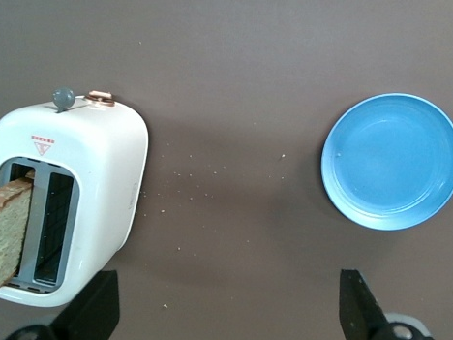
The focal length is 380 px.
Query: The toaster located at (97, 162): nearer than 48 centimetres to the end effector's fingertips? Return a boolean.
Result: true
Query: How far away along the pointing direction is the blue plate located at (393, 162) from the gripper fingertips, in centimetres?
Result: 38.4 centimetres or so.
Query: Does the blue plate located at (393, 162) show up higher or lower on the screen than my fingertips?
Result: In the picture, the blue plate located at (393, 162) appears higher than the fingertips.
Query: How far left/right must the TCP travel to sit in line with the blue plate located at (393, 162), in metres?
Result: Around 0.213 metres to the right.
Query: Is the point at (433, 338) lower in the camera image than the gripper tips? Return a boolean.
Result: True.
